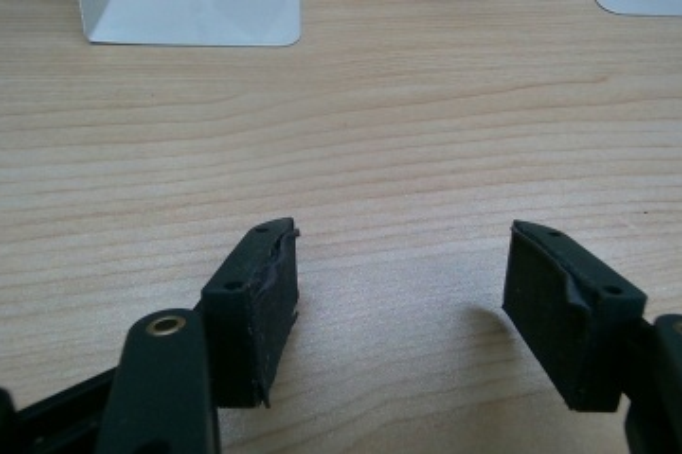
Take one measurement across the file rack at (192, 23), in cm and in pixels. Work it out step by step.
True span ≈ 8.9 cm
Edge pixels: (82, 23), (300, 23)
Span in pixels = 300 - 82 = 218 px
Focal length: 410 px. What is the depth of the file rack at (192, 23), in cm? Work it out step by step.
Depth = focal length · true span / span in pixels = 410 · 8.9 / 218 = 16.7 cm
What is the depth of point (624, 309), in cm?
6.5
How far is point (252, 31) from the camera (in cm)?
17.8
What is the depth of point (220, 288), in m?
0.066
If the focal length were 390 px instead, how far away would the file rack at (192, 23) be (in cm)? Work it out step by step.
Depth = focal length · true span / span in pixels = 390 · 8.9 / 218 = 15.9 cm
